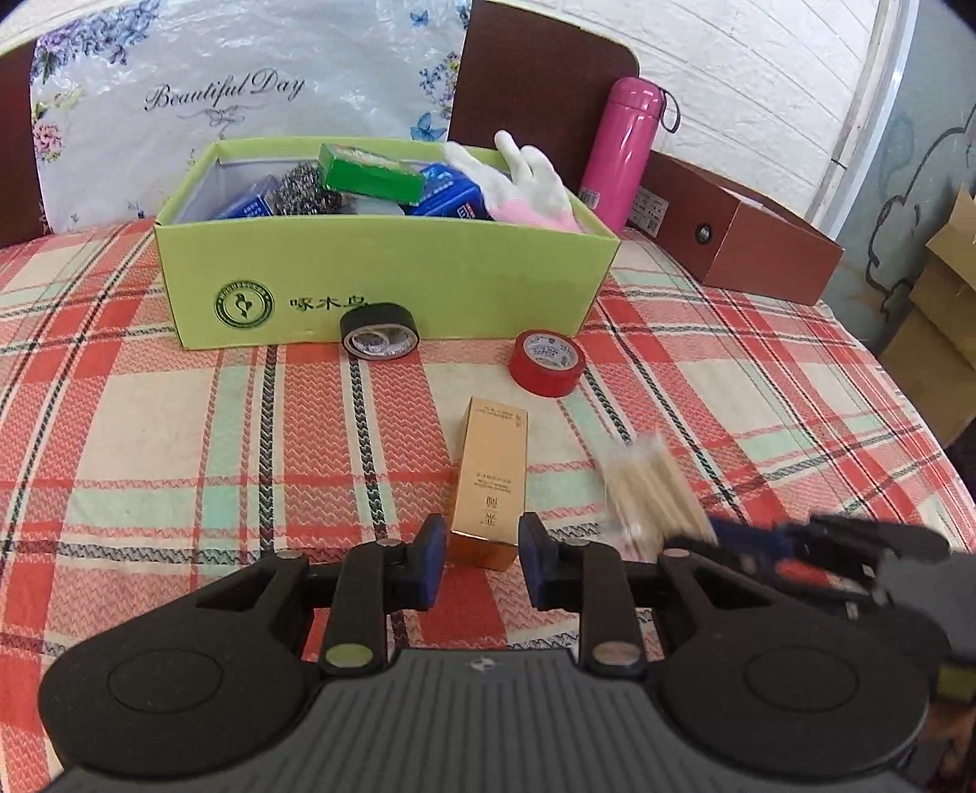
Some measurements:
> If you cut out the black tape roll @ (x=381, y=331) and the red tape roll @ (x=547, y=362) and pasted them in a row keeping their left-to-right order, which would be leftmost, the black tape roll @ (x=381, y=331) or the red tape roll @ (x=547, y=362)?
the black tape roll
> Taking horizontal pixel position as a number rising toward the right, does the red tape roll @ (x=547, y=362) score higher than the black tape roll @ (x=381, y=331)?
yes
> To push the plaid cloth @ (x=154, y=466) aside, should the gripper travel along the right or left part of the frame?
left
